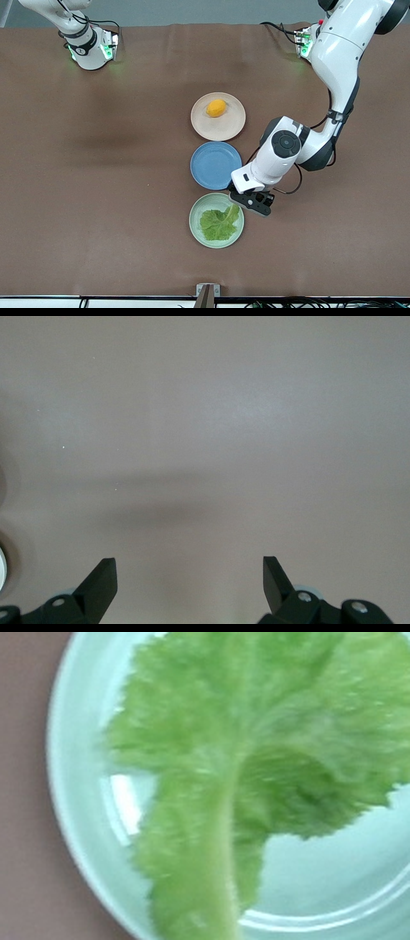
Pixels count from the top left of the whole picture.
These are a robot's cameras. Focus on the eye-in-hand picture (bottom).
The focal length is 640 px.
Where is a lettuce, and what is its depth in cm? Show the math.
Pixel: (266, 726)
Edge pixels: (134, 654), (339, 829)
Apparent size = sqrt((339 - 134)^2 + (829 - 654)^2) = 270 px
Real size ≈ 11.1 cm
Distance from the camera = focal length * real size / apparent size = 640 * 11.1 / 270 = 26.3 cm
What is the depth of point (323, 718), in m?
0.250
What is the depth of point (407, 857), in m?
0.268
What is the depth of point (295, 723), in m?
0.250
